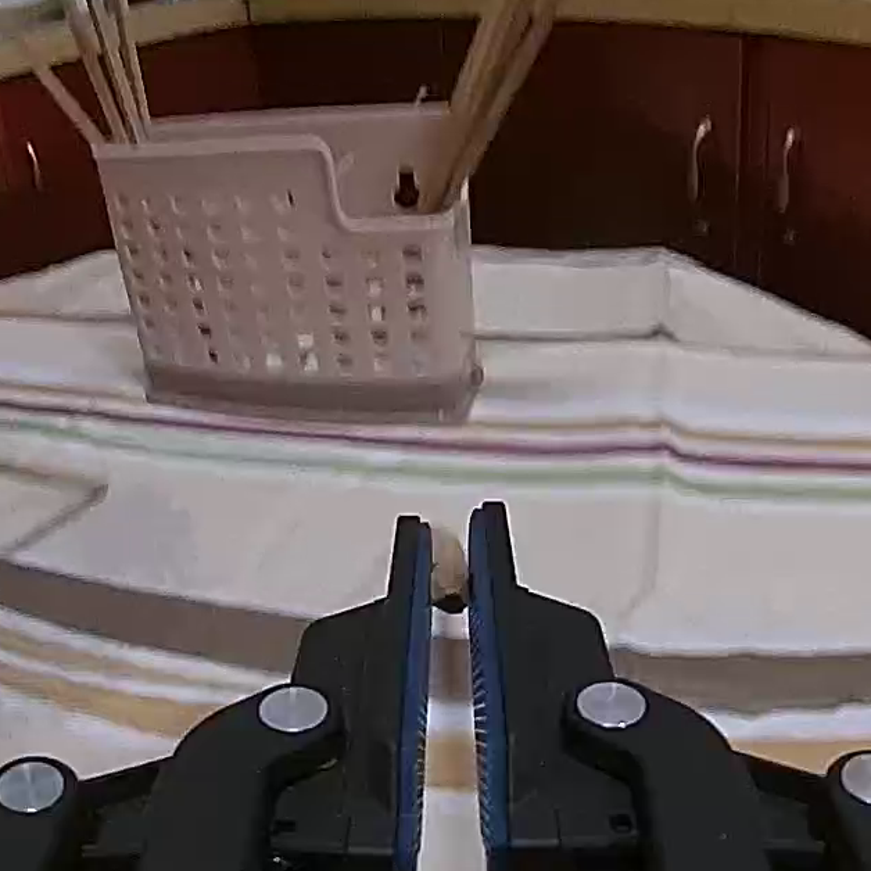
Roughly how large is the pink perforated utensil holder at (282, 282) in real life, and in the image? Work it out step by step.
Physical span ≈ 15.7 cm
Opposite edges: (277, 111), (298, 412)
Span in pixels = √((298 - 277)² + (412 - 111)²) = 302 px
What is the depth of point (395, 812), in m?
0.07
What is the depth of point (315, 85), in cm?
106.5
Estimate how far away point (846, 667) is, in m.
0.25
